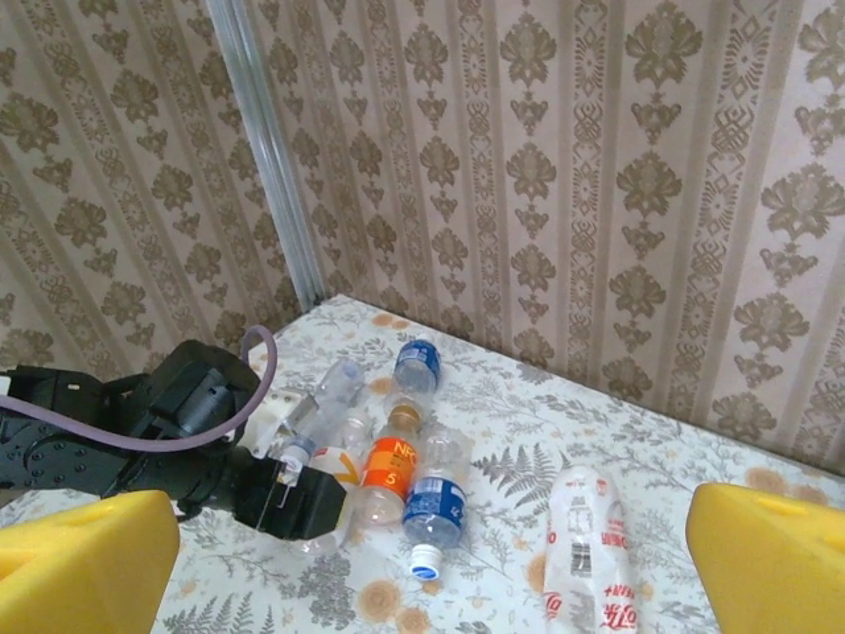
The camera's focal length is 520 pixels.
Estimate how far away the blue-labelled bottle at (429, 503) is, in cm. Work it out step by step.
Actual size ≈ 5.9 cm
Endpoints: (407, 501), (464, 507)
Apparent size = √((464 - 407)² + (507 - 501)²) = 57 px
Distance = focal length · actual size / apparent size = 520 · 5.9 / 57 = 53.8 cm
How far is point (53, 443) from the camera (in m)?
0.330
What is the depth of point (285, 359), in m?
0.873
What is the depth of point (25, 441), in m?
0.325
